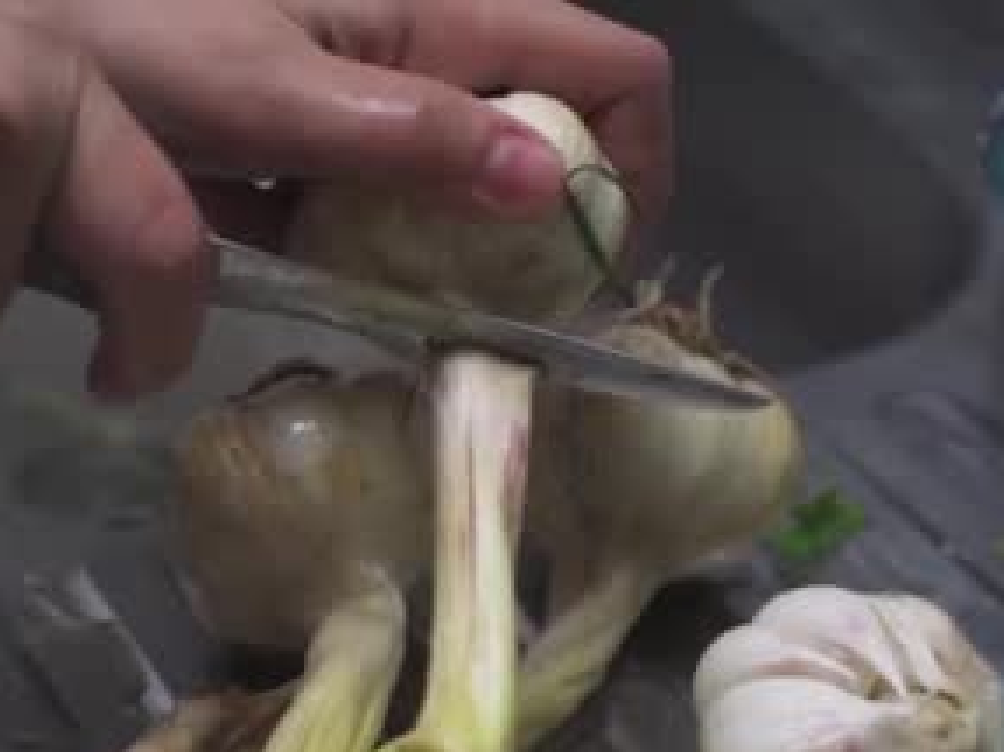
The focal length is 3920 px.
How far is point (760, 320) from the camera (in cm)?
96.8
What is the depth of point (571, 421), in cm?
72.4
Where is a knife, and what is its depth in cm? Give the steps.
Location: (418, 327)
Opposite edges: (40, 257), (767, 396)
Size in the image = sqrt((767 - 40)^2 + (396 - 257)^2) = 740 px
Actual size ≈ 13.0 cm
Distance from the camera = focal length * actual size / size in the image = 3920 * 13.0 / 740 = 68.9 cm
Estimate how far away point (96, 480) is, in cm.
97.3
